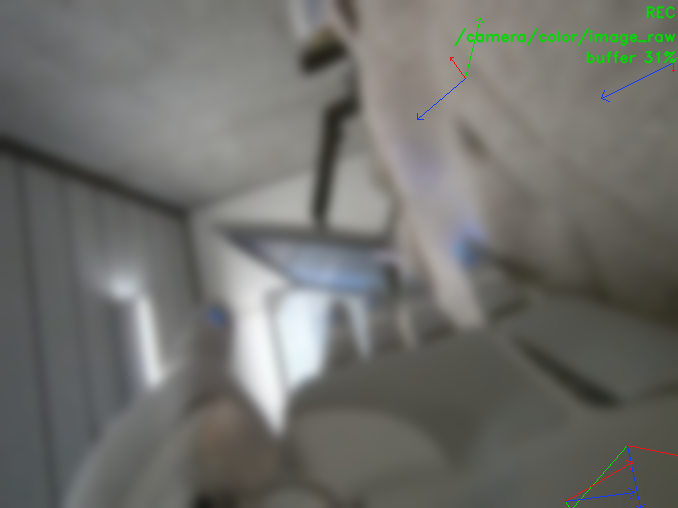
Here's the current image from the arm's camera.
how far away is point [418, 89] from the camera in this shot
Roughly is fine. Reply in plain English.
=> I'd estimate 194 millimeters.
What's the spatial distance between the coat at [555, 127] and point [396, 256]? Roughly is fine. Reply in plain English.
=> Around 529 millimeters, point to point.
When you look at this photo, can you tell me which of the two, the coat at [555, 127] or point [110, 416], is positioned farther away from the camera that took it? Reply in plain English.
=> That's point [110, 416].
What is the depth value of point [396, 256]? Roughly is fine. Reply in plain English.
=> About 613 millimeters from the camera.
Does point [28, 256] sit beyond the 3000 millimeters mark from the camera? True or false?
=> False
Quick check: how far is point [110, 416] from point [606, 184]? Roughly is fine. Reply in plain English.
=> It's about 1958 millimeters.
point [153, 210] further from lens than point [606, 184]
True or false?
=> True
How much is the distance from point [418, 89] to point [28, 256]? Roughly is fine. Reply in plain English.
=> Somewhere around 1746 millimeters.
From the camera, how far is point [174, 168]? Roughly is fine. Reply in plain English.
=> Roughly 1918 millimeters.
